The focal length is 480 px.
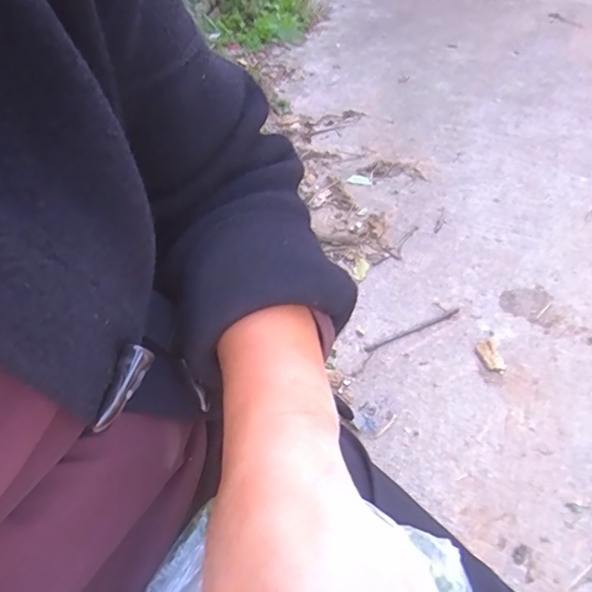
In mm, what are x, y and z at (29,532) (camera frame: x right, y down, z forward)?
(-116, 103, 211)

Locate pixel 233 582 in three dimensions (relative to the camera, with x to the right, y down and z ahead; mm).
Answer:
(-22, 100, 168)

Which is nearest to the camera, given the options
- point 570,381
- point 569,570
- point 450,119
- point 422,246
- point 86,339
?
point 86,339

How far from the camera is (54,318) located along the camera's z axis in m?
0.162

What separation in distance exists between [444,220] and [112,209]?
3.293 ft

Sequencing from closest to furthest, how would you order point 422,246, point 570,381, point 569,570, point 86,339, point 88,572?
point 86,339
point 88,572
point 569,570
point 570,381
point 422,246

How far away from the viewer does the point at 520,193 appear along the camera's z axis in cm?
120.1

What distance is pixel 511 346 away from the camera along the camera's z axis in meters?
0.854

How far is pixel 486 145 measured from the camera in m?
1.348

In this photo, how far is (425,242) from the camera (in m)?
1.054

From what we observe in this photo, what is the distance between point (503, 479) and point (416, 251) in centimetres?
50.0

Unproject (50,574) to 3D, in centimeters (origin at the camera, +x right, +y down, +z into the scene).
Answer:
(-11.1, 12.5, 21.8)

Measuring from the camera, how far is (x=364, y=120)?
1.446 metres

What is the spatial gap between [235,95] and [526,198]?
1.092 meters

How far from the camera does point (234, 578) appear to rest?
6.62 inches

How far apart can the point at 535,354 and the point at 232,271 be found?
74.2cm

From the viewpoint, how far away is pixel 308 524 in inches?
6.84

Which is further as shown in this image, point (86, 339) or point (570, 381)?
point (570, 381)

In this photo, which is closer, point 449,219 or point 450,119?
point 449,219

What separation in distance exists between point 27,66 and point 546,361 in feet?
2.846

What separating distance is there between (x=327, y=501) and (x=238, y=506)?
3.4cm

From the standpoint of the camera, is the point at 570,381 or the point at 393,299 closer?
the point at 570,381

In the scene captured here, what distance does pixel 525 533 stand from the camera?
2.078 ft
